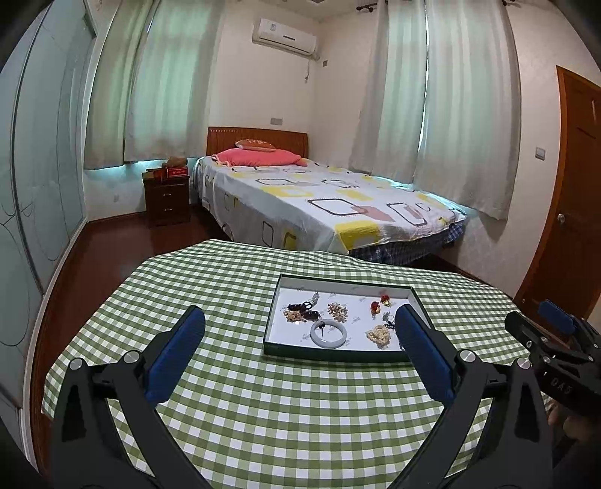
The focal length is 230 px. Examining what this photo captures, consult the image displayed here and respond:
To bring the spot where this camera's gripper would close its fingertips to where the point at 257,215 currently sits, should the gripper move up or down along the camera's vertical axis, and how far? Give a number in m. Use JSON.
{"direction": "up", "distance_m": 0.169}

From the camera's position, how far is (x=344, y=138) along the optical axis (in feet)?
8.09

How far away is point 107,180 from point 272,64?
232.7 cm

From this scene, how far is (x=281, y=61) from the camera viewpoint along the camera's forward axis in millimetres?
2271

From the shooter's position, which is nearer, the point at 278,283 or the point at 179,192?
the point at 278,283

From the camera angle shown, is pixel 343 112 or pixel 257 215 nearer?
pixel 257 215

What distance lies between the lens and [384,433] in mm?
227

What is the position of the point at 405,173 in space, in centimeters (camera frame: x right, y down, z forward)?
(93.1, -61.2, 185.1)

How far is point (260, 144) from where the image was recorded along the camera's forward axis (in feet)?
7.34

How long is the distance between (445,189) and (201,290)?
183.4 cm

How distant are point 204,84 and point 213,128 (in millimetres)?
523

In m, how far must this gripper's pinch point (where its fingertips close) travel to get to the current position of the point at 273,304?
0.33

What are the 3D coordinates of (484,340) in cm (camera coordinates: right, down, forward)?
(43.9, 23.4, 38.6)

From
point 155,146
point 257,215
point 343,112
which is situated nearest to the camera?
point 257,215

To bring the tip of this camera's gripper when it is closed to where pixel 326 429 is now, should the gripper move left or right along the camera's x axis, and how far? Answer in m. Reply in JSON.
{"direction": "right", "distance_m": 0.035}

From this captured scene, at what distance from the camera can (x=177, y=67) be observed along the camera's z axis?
1596mm

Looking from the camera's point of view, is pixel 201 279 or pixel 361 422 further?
pixel 201 279

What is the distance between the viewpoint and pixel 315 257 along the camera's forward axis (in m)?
0.70

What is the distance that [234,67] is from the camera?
2005 mm

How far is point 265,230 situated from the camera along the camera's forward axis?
1.09 meters

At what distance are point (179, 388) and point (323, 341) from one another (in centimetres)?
26.1

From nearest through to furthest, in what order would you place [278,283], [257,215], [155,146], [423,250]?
[278,283], [257,215], [423,250], [155,146]

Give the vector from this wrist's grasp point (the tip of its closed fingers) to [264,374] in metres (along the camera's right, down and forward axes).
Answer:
(-0.058, 0.172, 0.190)

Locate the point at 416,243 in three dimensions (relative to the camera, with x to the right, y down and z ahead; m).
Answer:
(0.602, 0.004, 1.107)

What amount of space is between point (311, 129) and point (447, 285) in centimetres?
281.7

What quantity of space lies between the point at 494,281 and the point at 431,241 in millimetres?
831

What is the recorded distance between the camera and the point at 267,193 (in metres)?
1.08
